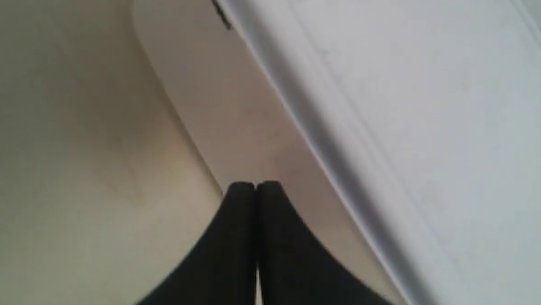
How much distance separates the camera from the flat lid at (370, 25)?
=> approximately 125 millimetres
What translation, sideways and vertical only, points the jaws at the flat lid at (370, 25)?
=> right by 32 millimetres and up by 47 millimetres
